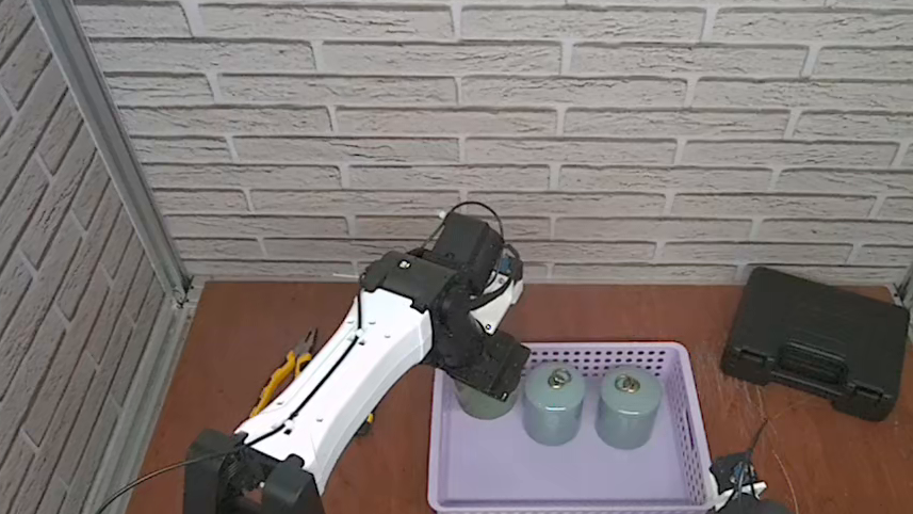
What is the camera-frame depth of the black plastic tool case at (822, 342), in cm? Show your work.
Opposite edges: (739, 314), (904, 369)
True size ≈ 24.2 cm
Size in the image = √((904 - 739)² + (369 - 314)²) = 174 px
Focal length ≈ 770 px
Distance = focal length · true size / size in the image = 770 · 24.2 / 174 = 107.1 cm
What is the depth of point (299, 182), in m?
1.12
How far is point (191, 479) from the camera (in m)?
0.53
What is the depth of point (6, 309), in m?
0.84
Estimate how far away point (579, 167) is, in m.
1.10
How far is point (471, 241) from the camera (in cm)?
71.7
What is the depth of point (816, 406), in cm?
108.1
